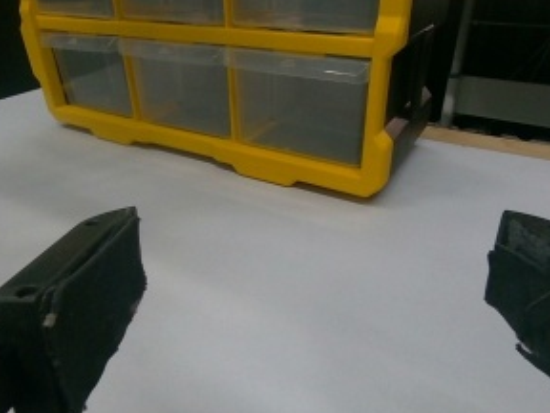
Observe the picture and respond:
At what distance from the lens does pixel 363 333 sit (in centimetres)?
21.2

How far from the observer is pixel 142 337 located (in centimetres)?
21.4

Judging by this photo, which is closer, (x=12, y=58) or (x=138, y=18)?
(x=138, y=18)

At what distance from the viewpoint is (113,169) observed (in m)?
0.38

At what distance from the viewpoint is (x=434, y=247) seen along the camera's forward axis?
271 millimetres

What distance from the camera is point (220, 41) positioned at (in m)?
0.32

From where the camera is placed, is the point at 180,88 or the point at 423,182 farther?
the point at 180,88

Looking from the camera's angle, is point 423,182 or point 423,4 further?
point 423,182

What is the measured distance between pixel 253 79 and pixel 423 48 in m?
0.13

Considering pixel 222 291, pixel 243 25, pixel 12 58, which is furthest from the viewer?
pixel 12 58

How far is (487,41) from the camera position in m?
1.51

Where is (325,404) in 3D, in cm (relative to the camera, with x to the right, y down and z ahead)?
(2.2, 8.6, 18.0)

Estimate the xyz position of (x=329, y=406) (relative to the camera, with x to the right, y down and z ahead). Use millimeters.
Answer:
(23, 86, 178)

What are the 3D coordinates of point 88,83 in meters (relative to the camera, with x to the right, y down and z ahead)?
(-0.196, -0.130, 0.435)

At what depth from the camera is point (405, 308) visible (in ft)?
0.74

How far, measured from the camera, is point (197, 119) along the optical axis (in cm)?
38.1

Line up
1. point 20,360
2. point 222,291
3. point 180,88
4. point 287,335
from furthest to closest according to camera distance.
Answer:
point 180,88
point 222,291
point 287,335
point 20,360

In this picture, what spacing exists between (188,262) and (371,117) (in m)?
0.16

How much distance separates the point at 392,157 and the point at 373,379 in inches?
6.95

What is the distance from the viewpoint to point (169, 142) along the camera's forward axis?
40.2 cm

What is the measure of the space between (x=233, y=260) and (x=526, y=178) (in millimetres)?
260

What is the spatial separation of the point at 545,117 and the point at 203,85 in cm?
156.3

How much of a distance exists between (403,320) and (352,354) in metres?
0.04
